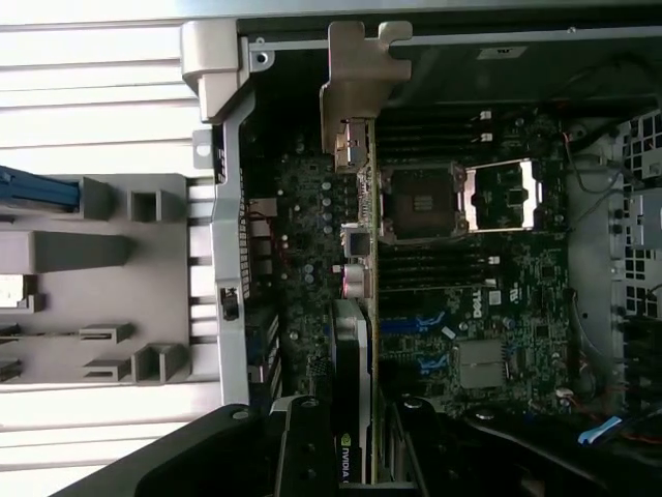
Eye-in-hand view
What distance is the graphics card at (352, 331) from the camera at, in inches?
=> 5.5 inches
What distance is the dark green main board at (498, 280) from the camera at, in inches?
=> 15.7 inches
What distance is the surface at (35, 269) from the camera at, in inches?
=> 10.4 inches
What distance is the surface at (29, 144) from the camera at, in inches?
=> 15.9 inches
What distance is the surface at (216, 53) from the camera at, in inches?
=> 9.4 inches
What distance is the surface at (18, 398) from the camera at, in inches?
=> 16.2 inches
